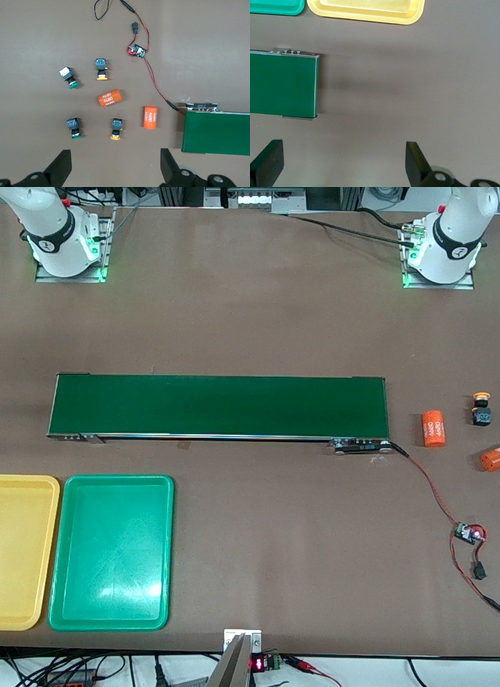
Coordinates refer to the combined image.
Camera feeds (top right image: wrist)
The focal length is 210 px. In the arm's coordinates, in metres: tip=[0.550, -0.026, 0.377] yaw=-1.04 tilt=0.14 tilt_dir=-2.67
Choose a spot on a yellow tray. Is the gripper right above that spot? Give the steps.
Yellow tray: at (369, 15)
Going straight down, the gripper lands at: (355, 57)
Offset right in the picture: about 0.036 m
Offset up in the picture: about 0.102 m
Picture right, in the arm's axes = (cos(yaw), sin(yaw)) = (cos(-1.04), sin(-1.04)) = (0.506, -0.862)
Picture up, in the arm's axes = (-sin(yaw), cos(yaw)) = (0.862, 0.506)
Move = offset right * picture right + offset up * picture up = 0.036 * (0.506, -0.862) + 0.102 * (0.862, 0.506) = (0.106, 0.021) m
Target = tip + move = (0.550, -0.026) + (0.106, 0.021) = (0.656, -0.005) m
Distance to move = sqrt(0.106^2 + 0.021^2) = 0.108 m
Lined up (within 0.02 m)? 0.108 >= 0.02, so no
